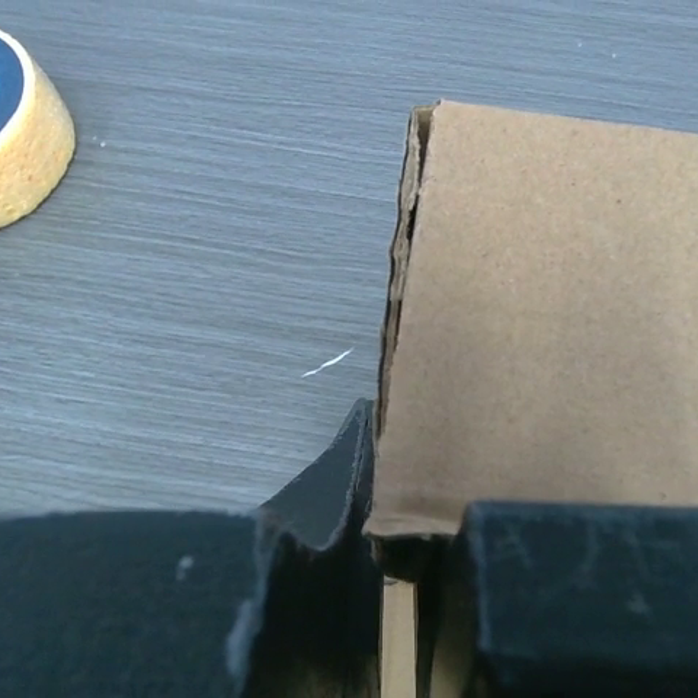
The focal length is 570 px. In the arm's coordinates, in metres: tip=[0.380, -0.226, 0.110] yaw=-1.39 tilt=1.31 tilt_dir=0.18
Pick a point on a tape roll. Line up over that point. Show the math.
Tape roll: at (9, 131)
Going straight down, the gripper lands at: (397, 422)
Gap right in the picture ≈ -0.173 m
Gap up in the picture ≈ 0.149 m
Picture right, in the arm's axes = (cos(yaw), sin(yaw)) = (cos(-1.39), sin(-1.39)) = (0.180, -0.984)
Picture up, in the arm's axes = (-sin(yaw), cos(yaw)) = (0.984, 0.180)
Move = gap right × picture right + gap up × picture up = -0.173 × (0.180, -0.984) + 0.149 × (0.984, 0.180) = (0.115, 0.197) m
New position = tip + move = (0.380, -0.226) + (0.115, 0.197) = (0.495, -0.029) m
Distance to move = √(0.115² + 0.197²) = 0.228 m
Lined up before moving (within 0.02 m)? 0.228 ≥ 0.02, so no
